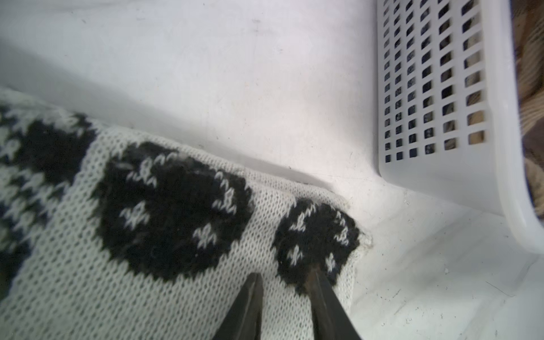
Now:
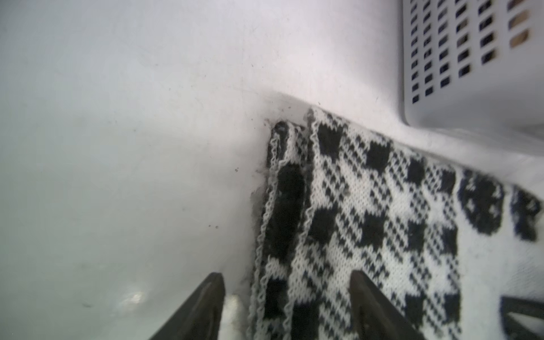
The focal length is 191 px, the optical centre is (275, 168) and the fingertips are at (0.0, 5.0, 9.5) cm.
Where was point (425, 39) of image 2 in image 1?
[396, 101]
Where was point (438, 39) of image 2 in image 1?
[408, 107]
